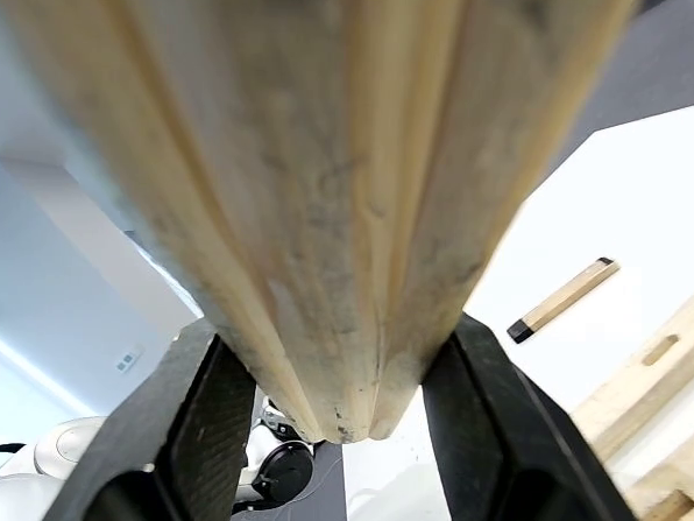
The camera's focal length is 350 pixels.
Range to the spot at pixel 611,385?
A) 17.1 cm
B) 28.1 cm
B) 28.1 cm
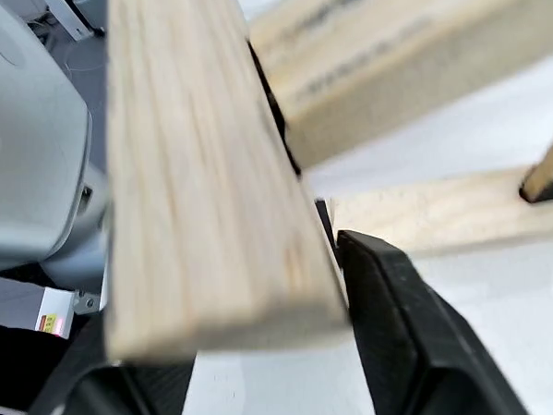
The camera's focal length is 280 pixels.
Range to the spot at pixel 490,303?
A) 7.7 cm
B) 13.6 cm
B) 13.6 cm
